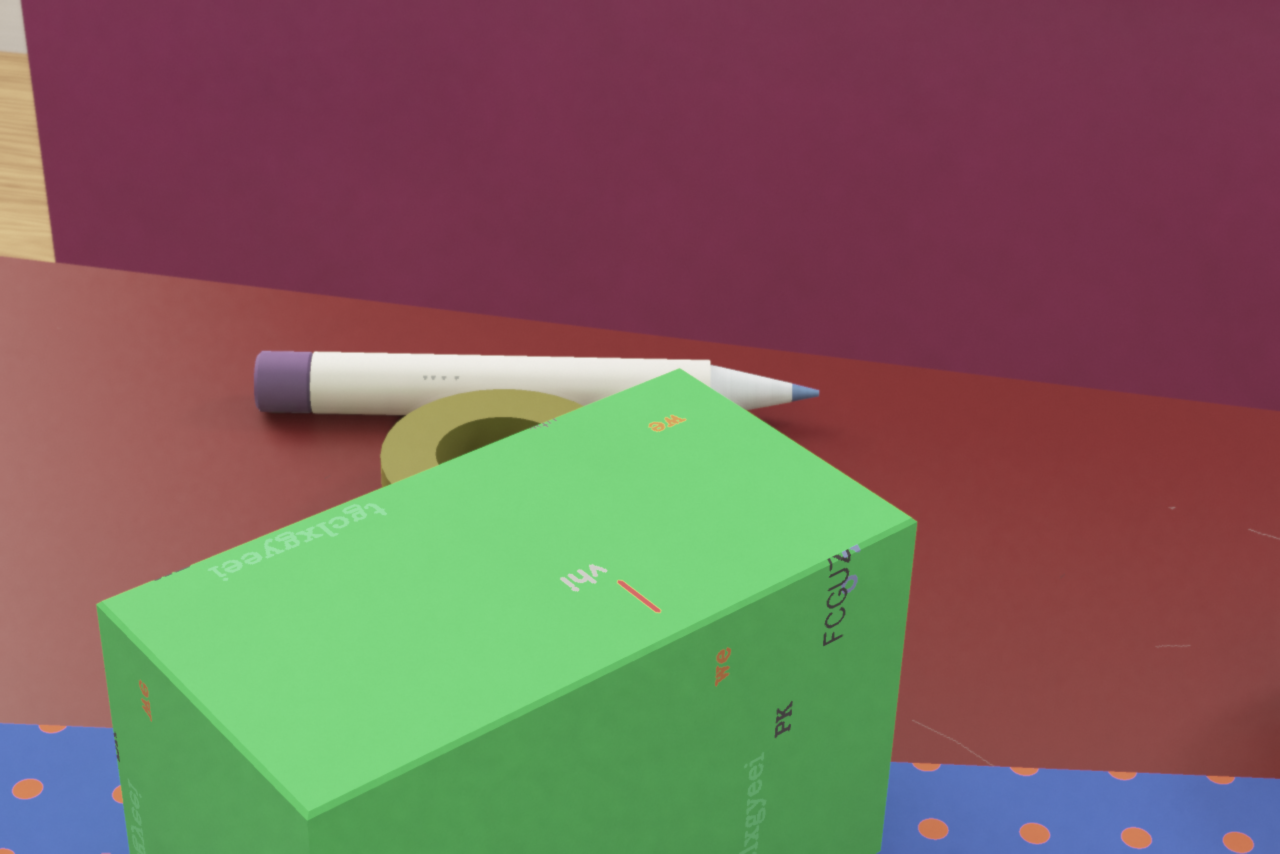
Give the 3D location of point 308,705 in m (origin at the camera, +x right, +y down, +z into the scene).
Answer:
(-0.053, 0.044, 0.357)

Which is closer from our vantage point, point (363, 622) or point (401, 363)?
point (363, 622)

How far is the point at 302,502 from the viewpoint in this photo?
0.55 m

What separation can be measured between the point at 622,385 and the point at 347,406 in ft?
0.23

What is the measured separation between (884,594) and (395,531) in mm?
90

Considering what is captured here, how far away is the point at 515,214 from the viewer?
87.9 cm

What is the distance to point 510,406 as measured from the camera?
556 millimetres

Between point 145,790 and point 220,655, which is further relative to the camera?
point 145,790

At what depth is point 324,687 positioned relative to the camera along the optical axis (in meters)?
0.36

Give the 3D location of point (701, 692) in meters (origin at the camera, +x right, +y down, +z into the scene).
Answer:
(0.011, 0.046, 0.385)

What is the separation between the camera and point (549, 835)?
37.6 cm

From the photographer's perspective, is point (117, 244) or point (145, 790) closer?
point (145, 790)

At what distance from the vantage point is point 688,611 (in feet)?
1.25

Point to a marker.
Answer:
[464, 374]

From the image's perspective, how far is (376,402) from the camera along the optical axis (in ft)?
1.90

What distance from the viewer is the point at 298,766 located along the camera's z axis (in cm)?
34.4

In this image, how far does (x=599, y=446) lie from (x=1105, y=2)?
1.416 feet
